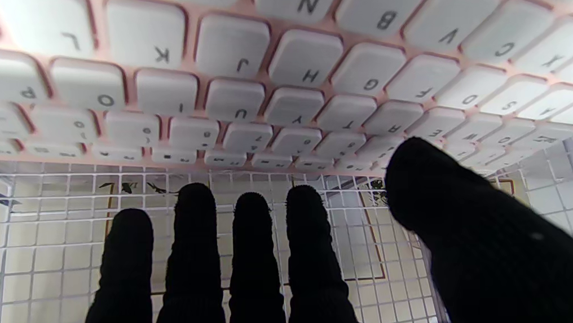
Seen from the camera, the point at column 521, row 210 lies at a depth of 2.6 in.
Seen from the camera, the point at column 235, row 158 lies at a depth of 4.5 in.
Seen from the camera, the point at column 214, row 162 lies at a depth of 4.6 in.
Seen from the camera, the point at column 65, row 147 lies at a depth of 4.2 in.
Seen from the camera, the point at column 425, row 156 lies at a depth of 3.2 in.
Seen from the camera, the point at column 178, row 149 lies at a depth of 4.2 in.
Along the camera's viewing axis, the point at column 270, row 21 is 2.6 in out.
The point at column 425, row 156 and the point at column 521, row 210 sit about 0.9 in from each other.
